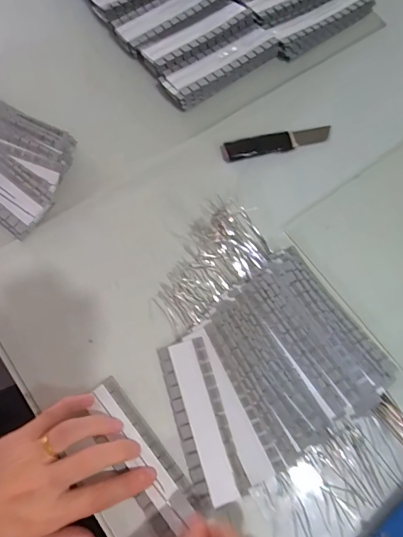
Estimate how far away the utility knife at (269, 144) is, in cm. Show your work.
Edges: (221, 153), (329, 133)
Actual size across the line of sight ≈ 11.0 cm
Size in pixels = √((329 - 221)² + (153 - 133)²) = 110 px
Focal length ≈ 400 px
Distance = focal length · actual size / size in pixels = 400 · 11.0 / 110 = 40.0 cm
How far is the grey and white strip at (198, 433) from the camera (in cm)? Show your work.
Edges: (174, 342), (227, 503)
Actual size across the line of sight ≈ 13.5 cm
Size in pixels = √((227 - 174)² + (503 - 342)²) = 169 px
Distance = focal length · actual size / size in pixels = 400 · 13.5 / 169 = 32.0 cm
